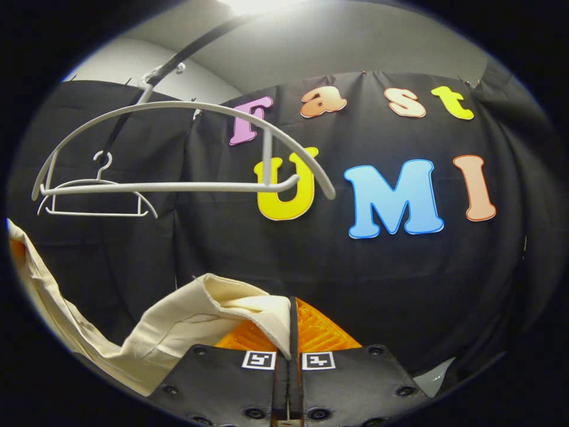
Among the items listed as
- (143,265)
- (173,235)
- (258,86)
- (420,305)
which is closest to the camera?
(420,305)

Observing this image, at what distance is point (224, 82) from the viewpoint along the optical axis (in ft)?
7.134

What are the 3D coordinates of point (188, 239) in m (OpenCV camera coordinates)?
(-0.510, 0.156, 0.911)

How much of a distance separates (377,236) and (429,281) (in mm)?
271

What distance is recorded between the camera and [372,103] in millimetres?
649

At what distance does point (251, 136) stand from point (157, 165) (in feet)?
1.799

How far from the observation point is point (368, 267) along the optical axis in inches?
22.45

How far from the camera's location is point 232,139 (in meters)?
0.955

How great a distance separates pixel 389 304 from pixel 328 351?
62.7 cm

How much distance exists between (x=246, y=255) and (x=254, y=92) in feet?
3.616

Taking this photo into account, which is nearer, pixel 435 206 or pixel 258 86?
pixel 435 206

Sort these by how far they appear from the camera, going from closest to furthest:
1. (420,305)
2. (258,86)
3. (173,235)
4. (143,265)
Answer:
(420,305), (143,265), (173,235), (258,86)

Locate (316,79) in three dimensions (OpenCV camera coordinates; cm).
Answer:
(17.0, -85.7, 80.1)

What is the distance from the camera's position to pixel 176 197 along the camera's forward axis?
97.0 centimetres

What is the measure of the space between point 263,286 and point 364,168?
64.9 cm

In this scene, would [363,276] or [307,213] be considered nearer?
[363,276]

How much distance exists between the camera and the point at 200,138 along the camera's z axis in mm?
1029

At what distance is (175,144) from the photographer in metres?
0.965

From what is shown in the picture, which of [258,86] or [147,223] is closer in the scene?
[147,223]

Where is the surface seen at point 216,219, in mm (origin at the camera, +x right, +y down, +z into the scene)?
(-326, 33, 871)

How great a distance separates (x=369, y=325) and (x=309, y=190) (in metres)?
0.622

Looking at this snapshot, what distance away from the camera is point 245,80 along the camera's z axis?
2.194m

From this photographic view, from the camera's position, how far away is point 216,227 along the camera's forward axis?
86.4 centimetres
